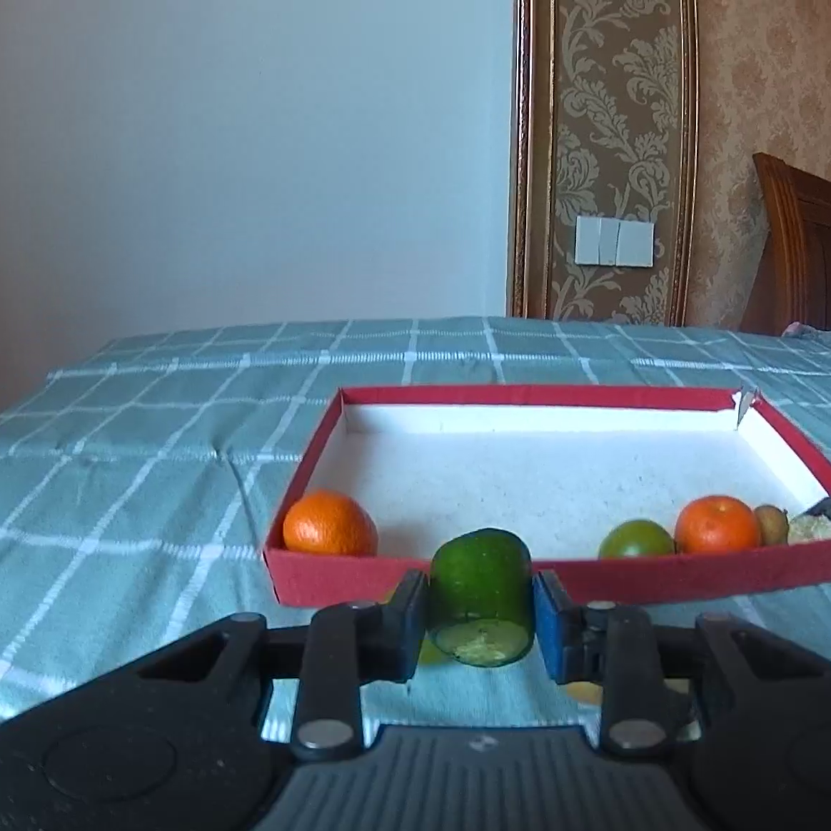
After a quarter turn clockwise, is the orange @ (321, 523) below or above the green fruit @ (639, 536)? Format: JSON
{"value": "above"}
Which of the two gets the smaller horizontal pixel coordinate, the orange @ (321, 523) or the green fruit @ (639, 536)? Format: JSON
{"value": "the orange"}
